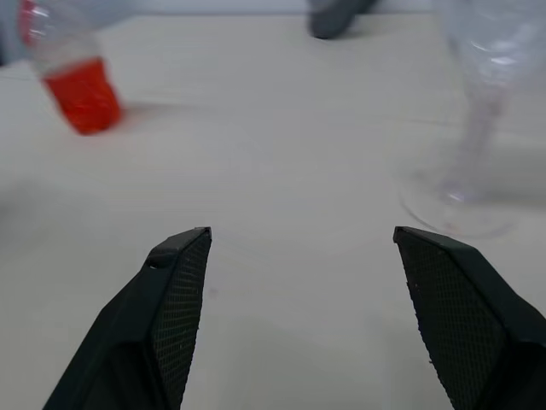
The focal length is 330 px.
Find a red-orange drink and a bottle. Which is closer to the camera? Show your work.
Red-orange drink: pixel (88, 102), depth: about 34.6 cm
Bottle: pixel (60, 40), depth: about 30.9 cm
Comparison: 30.9 < 34.6
Answer: bottle
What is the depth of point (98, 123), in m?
0.360
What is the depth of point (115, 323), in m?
0.060
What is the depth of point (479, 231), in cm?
20.3
